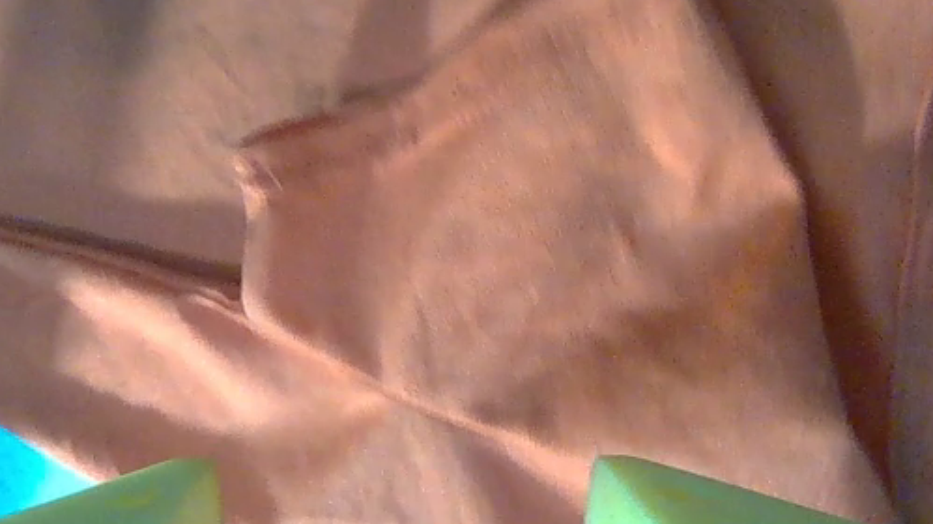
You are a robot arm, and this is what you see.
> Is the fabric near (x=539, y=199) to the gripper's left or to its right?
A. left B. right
B
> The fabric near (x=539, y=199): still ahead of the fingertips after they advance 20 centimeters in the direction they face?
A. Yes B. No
B
